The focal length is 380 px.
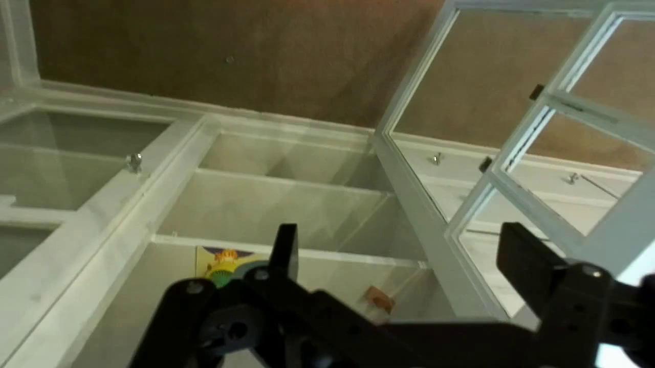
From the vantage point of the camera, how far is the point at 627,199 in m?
0.35

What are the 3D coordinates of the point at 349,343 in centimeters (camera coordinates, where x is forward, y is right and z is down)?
(8.0, 0.4, 3.4)

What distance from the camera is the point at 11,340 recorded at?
37.1 centimetres

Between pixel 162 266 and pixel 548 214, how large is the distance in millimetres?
579

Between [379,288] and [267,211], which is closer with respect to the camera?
[379,288]

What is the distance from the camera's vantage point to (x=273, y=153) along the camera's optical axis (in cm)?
115.1

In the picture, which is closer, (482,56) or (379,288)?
(379,288)

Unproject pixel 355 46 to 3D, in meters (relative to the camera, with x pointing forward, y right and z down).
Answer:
(1.121, 0.076, -0.419)

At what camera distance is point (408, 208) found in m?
0.77

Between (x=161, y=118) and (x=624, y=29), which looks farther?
(x=161, y=118)

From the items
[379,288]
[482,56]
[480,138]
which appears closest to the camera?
[379,288]

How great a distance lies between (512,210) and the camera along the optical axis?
0.57 meters

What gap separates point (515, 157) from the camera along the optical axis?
54.5cm

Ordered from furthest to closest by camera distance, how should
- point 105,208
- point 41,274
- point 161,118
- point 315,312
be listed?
point 161,118, point 105,208, point 41,274, point 315,312

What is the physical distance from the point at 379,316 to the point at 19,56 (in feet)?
3.85

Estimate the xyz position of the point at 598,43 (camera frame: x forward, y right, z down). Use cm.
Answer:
(48.5, 34.6, -18.4)

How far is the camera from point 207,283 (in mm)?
111

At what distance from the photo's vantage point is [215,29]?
3.534 ft

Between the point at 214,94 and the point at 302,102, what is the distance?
10.70 inches

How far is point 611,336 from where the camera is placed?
0.12 meters

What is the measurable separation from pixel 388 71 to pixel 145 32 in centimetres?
71.6

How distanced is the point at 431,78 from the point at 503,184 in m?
0.73

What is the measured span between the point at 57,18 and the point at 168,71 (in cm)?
30.8
